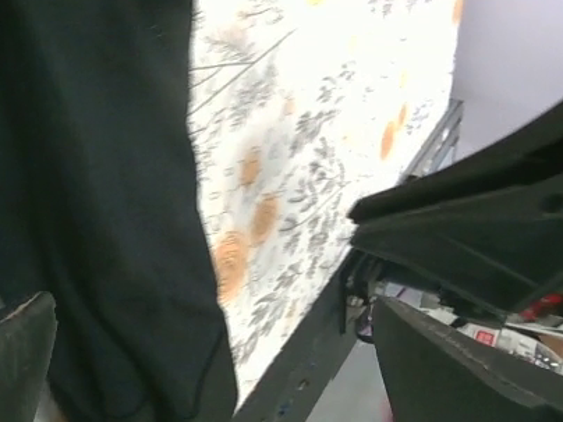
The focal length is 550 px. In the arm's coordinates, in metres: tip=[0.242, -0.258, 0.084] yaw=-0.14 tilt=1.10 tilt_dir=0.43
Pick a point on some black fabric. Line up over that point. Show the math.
Black fabric: pixel (41, 16)
Spot straight below the gripper: (114, 277)
Error right in the image ≈ -0.013 m
Error up in the image ≈ 0.074 m
Image right, in the arm's axes = (cos(yaw), sin(yaw)) = (cos(-0.14), sin(-0.14)) = (0.990, -0.140)
Image up, in the arm's axes = (-sin(yaw), cos(yaw)) = (0.140, 0.990)
Move = error right × image right + error up × image up = -0.013 × (0.990, -0.140) + 0.074 × (0.140, 0.990) = (-0.003, 0.075) m
Goal = tip + move = (0.242, -0.258) + (-0.003, 0.075) = (0.239, -0.183) m
Length of the move = √((-0.003)² + 0.075²) = 0.075 m
Already lined up (within 0.02 m)? 0.075 ≥ 0.02, so no
